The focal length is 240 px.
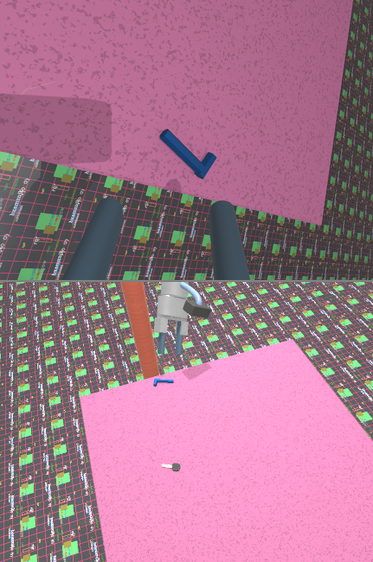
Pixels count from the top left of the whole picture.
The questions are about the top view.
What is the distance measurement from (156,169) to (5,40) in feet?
0.397

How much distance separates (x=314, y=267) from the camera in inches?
61.65

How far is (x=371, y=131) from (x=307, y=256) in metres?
1.269

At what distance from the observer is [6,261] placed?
0.716 m

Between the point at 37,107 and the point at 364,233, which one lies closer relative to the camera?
the point at 37,107

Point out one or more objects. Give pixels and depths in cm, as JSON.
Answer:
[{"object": "hex key", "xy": [188, 155], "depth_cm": 18.8}]

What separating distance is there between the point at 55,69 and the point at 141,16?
73 mm

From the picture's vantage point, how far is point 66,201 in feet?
2.636

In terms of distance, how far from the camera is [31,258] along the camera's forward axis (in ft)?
2.457

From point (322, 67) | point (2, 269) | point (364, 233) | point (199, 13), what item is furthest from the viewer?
point (364, 233)

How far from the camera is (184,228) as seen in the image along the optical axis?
104.7 centimetres

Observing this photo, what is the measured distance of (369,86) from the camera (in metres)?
2.060

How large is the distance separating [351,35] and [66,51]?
235.5cm

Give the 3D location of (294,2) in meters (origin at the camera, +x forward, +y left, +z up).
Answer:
(0.283, -0.126, 0.160)

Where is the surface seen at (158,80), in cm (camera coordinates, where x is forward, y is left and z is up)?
(18.6, 2.1, 4.6)

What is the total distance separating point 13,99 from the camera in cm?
13.7

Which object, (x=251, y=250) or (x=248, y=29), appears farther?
(x=251, y=250)

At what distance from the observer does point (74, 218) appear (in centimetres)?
81.6
